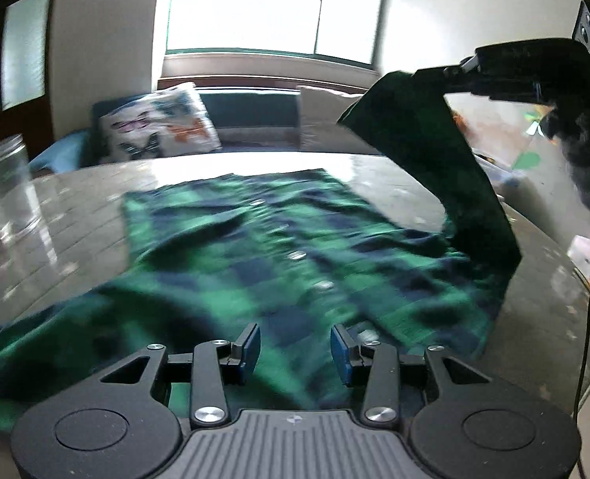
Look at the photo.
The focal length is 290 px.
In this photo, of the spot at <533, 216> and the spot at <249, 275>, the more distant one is the spot at <533, 216>.
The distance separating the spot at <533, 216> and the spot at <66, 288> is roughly 2.0m.
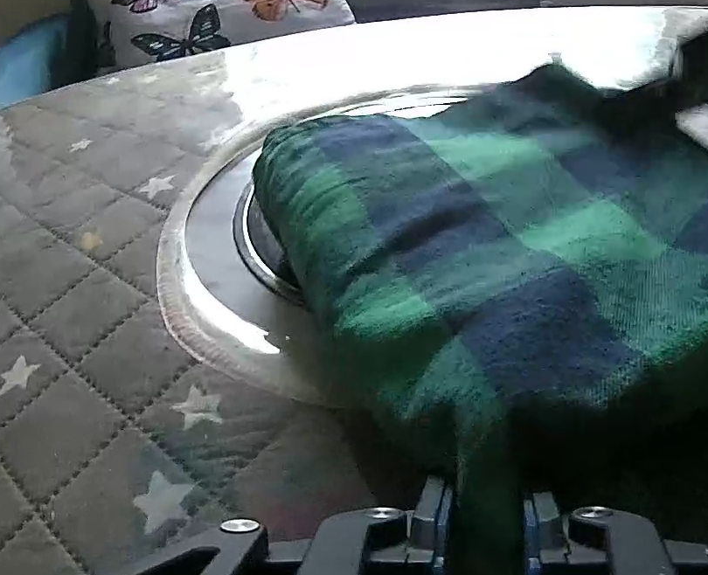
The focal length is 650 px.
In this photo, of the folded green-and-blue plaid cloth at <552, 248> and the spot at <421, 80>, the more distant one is the spot at <421, 80>.
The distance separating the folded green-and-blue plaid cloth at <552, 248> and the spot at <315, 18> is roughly 1.6m.
